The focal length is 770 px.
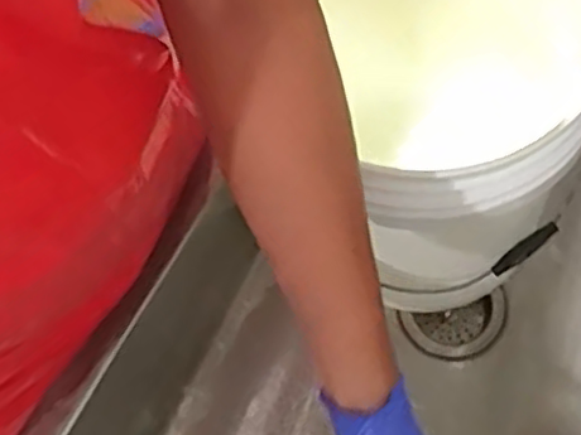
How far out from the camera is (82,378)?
62.8 centimetres

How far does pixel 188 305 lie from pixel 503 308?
13.17 inches

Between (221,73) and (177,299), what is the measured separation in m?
0.479

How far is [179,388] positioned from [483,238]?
34.2 cm

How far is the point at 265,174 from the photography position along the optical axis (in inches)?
17.01

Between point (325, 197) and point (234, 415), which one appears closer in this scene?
point (325, 197)

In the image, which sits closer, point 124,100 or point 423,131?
point 124,100

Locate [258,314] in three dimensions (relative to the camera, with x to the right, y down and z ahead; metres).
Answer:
(-0.029, 0.101, 0.848)

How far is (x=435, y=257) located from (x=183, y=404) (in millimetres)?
302

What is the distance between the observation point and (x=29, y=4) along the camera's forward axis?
0.304m

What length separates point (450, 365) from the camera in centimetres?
78.3

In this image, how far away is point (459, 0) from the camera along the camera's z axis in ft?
2.314

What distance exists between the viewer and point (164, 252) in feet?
2.246

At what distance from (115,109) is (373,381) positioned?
21.3cm

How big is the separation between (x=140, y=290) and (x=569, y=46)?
0.421 meters

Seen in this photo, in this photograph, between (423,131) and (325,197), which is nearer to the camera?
(325,197)

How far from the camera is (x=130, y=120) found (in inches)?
16.27

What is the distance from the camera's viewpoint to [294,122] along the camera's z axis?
42.0 centimetres

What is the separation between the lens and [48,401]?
24.35 inches

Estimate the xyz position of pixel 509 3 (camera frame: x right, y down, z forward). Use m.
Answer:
(0.203, -0.199, 0.673)

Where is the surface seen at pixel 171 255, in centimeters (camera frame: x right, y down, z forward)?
(-9.9, 3.0, 69.7)
